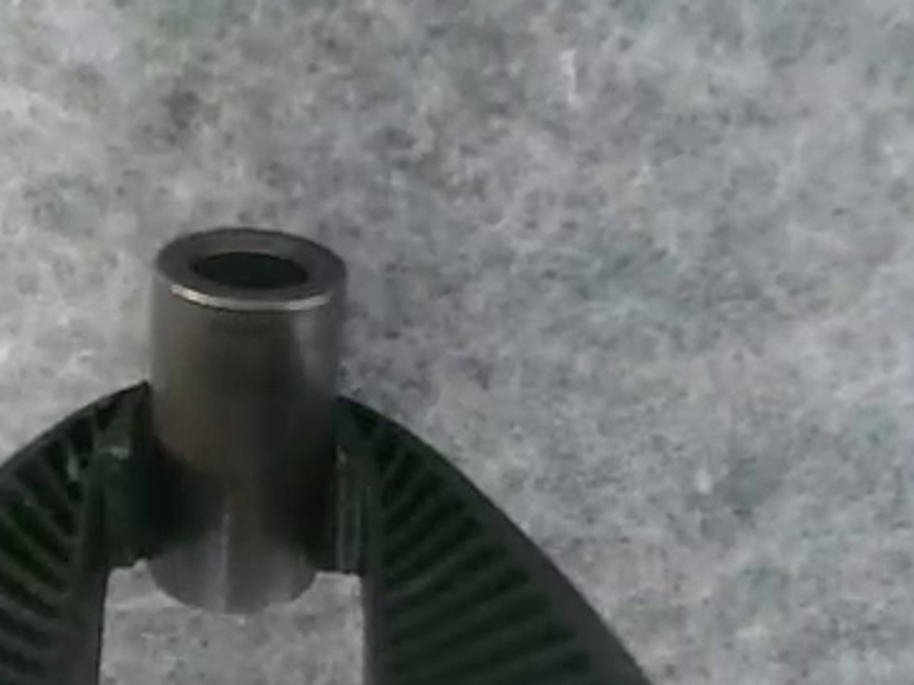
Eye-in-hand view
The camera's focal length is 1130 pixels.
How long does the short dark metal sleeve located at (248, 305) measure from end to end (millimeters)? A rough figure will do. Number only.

39

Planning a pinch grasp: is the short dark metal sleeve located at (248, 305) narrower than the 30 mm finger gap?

Yes

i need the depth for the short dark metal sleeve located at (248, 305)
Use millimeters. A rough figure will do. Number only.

103

